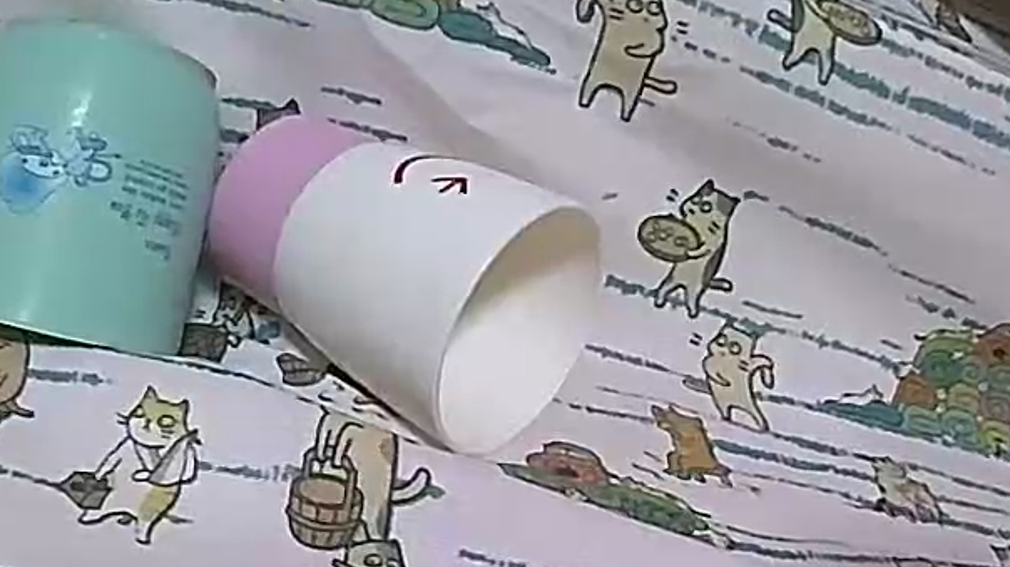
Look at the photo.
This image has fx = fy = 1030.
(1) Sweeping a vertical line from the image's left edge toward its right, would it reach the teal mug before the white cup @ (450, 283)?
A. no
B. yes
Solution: B.
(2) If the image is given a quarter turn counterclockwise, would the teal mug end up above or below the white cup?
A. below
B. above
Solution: A.
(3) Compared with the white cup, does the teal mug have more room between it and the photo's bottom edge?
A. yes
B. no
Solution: A.
